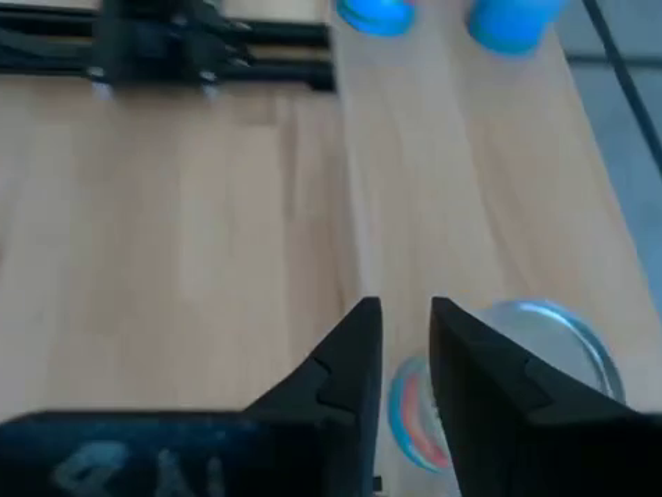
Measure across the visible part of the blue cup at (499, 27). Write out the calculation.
True size ≈ 6.0 cm
Opposite edges: (467, 27), (545, 27)
Apparent size = 545 - 467 = 78 px
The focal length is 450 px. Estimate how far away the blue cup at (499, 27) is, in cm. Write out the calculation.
Distance from the camera = focal length × true size / apparent size = 450 × 6.0 / 78 = 34.6 cm
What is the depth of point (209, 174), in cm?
44.6
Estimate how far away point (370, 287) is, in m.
0.268
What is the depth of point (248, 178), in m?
0.451
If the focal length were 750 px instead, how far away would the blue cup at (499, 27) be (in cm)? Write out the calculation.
Distance from the camera = focal length × true size / apparent size = 750 × 6.0 / 78 = 57.7 cm
